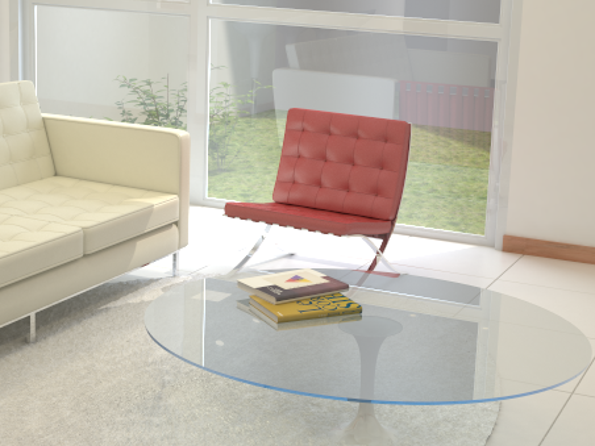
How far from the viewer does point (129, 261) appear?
5374 mm

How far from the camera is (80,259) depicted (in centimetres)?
506

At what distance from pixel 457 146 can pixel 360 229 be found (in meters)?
1.38

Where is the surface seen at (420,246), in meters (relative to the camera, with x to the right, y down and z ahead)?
(0.70, 0.13, 6.63)

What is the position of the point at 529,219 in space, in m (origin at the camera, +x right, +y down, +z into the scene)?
(1.31, -0.02, 6.49)

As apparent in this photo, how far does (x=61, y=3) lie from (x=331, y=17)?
1.90m

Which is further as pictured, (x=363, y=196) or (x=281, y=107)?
(x=281, y=107)

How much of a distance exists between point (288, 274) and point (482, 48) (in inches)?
104

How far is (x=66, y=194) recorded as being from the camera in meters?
5.62

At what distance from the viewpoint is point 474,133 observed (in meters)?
6.59

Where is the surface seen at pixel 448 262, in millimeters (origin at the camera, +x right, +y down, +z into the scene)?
(822, 215, 6318)

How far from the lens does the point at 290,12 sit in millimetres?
6922

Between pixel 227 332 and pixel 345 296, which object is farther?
pixel 345 296

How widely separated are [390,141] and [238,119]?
1.63 m

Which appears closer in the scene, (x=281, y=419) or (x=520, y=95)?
(x=281, y=419)

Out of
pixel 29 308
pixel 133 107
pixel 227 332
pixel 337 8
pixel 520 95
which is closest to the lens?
pixel 227 332

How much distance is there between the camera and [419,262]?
248 inches

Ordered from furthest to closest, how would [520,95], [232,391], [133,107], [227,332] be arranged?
[133,107] → [520,95] → [232,391] → [227,332]

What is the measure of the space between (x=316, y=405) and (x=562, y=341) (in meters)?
0.96

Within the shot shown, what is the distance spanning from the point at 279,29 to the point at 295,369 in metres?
3.80

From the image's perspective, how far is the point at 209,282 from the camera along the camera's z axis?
4.41 meters

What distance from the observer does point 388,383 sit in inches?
136

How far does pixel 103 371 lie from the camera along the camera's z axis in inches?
180
